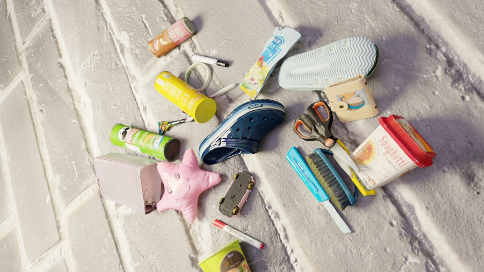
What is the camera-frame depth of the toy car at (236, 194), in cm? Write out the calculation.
Opposite edges: (249, 173), (224, 215)
Physical span parallel to the image plane ≈ 12.3 cm
Span in the image = √((249 − 224)² + (215 − 173)²) = 49 px
Focal length ≈ 350 px
Distance from the camera = focal length × physical span / span in the image = 350 × 12.3 / 49 = 87.9 cm
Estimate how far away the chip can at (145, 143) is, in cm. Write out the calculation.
Opposite edges: (110, 131), (179, 152)
Physical span parallel to the image plane ≈ 21.3 cm
Span in the image = √((179 − 110)² + (152 − 131)²) = 72 px
Distance from the camera = focal length × physical span / span in the image = 350 × 21.3 / 72 = 103.5 cm
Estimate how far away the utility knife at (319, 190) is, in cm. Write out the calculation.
Opposite edges: (289, 150), (345, 233)
Physical span parallel to the image plane ≈ 22.4 cm
Span in the image = √((345 − 289)² + (233 − 150)²) = 100 px
Distance from the camera = focal length × physical span / span in the image = 350 × 22.4 / 100 = 78.4 cm
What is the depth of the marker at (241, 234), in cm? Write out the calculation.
Opposite edges: (213, 221), (263, 247)
Physical span parallel to the image plane ≈ 13.8 cm
Span in the image = √((263 − 213)² + (247 − 221)²) = 56 px
Distance from the camera = focal length × physical span / span in the image = 350 × 13.8 / 56 = 86.2 cm
